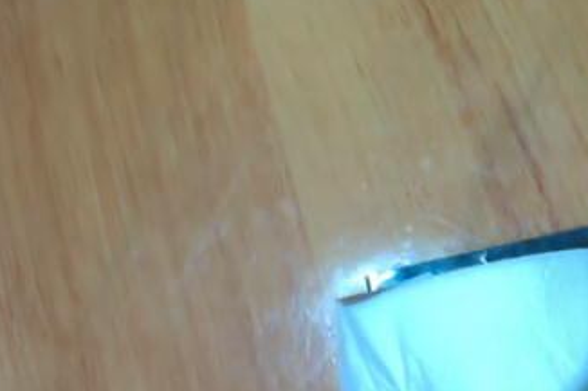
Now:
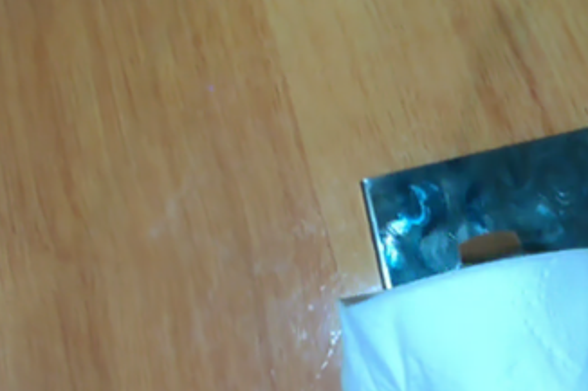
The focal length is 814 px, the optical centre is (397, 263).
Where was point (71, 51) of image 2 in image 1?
[68, 131]
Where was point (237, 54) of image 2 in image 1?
[239, 140]
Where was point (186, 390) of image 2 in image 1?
out of view
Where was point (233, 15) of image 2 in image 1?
[235, 99]
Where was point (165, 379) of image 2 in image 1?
out of view
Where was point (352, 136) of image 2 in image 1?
[357, 226]
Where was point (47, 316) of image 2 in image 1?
out of view
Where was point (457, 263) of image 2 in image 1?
hidden
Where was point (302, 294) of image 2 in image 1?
[306, 386]
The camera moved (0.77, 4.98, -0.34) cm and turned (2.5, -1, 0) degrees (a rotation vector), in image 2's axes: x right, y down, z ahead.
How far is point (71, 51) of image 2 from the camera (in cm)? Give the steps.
Same point in image 1: (68, 131)
Lens distortion: small
Corrected for the turn = (68, 131) rotated by (-2.5, 1, 0) degrees = (86, 168)
Shift in y = 168 - 51 = 117 px
Pixels from centre = 168 - 263 = -95 px
Depth = (focal length × move down - pixels from centre × move ahead) / shift = (814 × 4.98 - (-95) × (-0.34)) / 117 = (4053.72 - 32.3) / 117 = 4021.42 / 117 = 34.4 cm
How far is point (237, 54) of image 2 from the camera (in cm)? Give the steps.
Same point in image 1: (239, 140)
Lens distortion: small
Corrected for the turn = (239, 140) rotated by (-2.5, 1, 0) degrees = (255, 176)
Shift in y = 176 - 54 = 122 px
Pixels from centre = 176 - 263 = -87 px
Depth = (focal length × move down - pixels from centre × move ahead) / shift = (814 × 4.98 - (-87) × (-0.34)) / 122 = (4053.72 - 29.58) / 122 = 4024.14 / 122 = 33.0 cm
